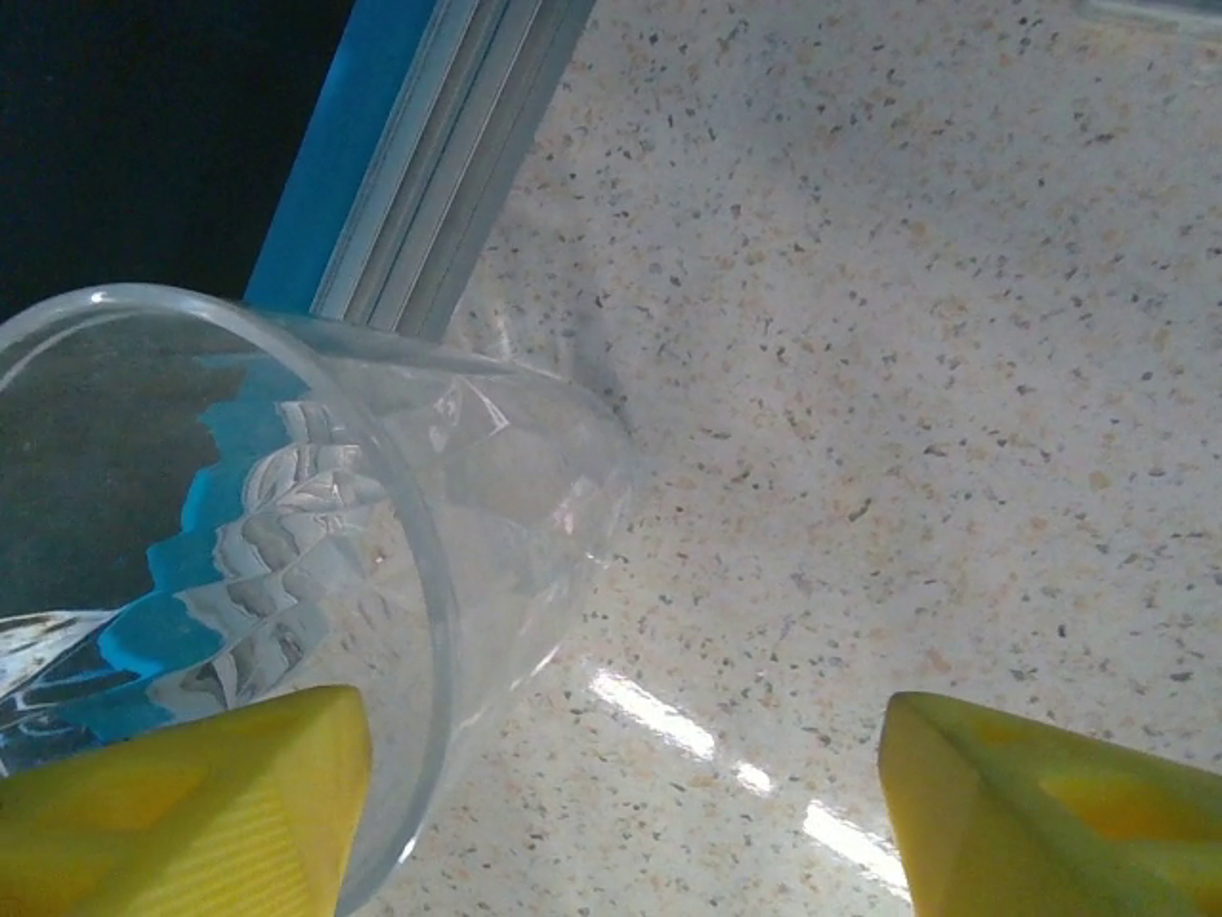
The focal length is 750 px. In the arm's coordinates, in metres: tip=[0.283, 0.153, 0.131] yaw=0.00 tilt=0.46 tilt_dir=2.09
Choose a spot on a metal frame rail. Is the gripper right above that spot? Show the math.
Metal frame rail: pixel (430, 163)
Where the gripper would land: (726, 546)
Error right in the image ≈ -0.091 m
Error up in the image ≈ 0.113 m
Image right, in the arm's axes = (cos(yaw), sin(yaw)) = (cos(0.00), sin(0.00)) = (1.000, 0.000)
Image up, in the arm's axes = (-sin(yaw), cos(yaw)) = (0.000, 1.000)
Move = error right × image right + error up × image up = -0.091 × (1.000, 0.000) + 0.113 × (0.000, 1.000) = (-0.091, 0.113) m
Target = tip + move = (0.283, 0.153) + (-0.091, 0.113) = (0.192, 0.266) m
Length of the move = √((-0.091)² + 0.113²) = 0.145 m
Lined up (within 0.02 m)? 0.145 ≥ 0.02, so no
